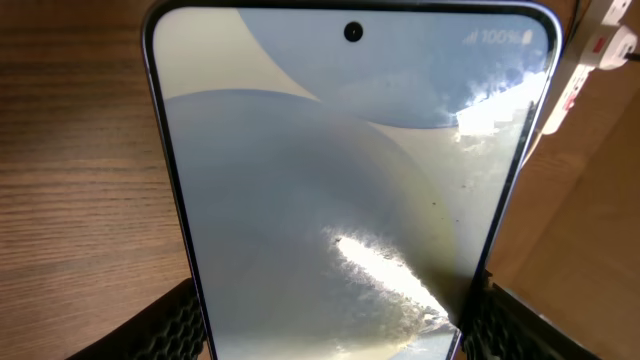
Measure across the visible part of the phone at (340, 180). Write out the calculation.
Real size ~ 7.5 cm
Opposite edges: (171, 180), (514, 180)
Apparent size = 514 - 171 = 343 px
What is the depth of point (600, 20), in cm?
41.7
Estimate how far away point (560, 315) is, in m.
0.893
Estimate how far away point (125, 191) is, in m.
0.211
